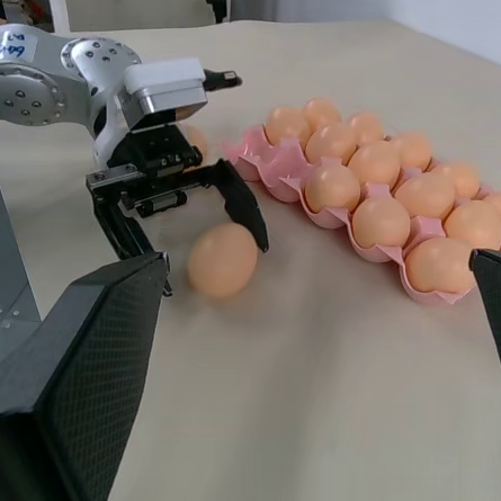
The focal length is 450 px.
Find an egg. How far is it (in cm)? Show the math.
Location: (222, 256)
Endpoints: (221, 224), (221, 297)
Size in the image = 297 - 224 = 73 px
Real size ≈ 4.5 cm
Distance from the camera = focal length × real size / size in the image = 450 × 4.5 / 73 = 27.7 cm
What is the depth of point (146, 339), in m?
0.09
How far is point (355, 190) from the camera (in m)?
0.33
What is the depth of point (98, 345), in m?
0.07
